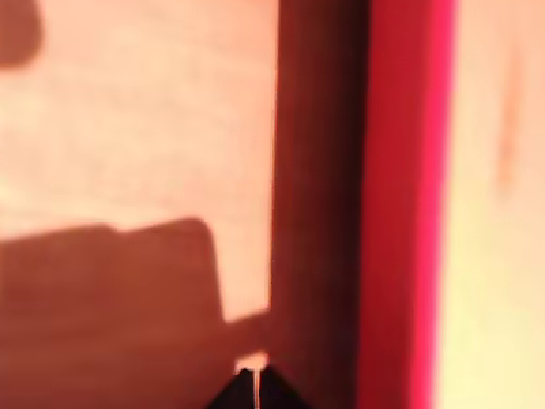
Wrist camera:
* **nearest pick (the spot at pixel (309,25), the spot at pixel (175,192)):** The spot at pixel (175,192)
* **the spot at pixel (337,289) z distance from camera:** 0.175 m
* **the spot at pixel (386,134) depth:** 0.146 m
